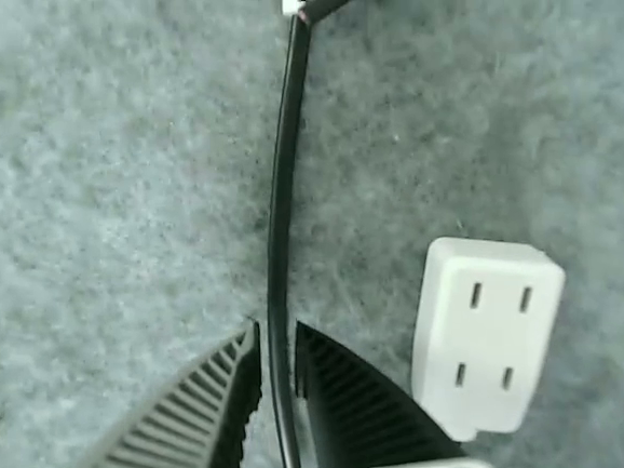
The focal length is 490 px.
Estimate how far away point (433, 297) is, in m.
0.124
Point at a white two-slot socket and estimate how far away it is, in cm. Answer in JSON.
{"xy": [490, 297], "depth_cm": 11.8}
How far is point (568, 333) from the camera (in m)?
0.143
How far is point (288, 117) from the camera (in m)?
0.129
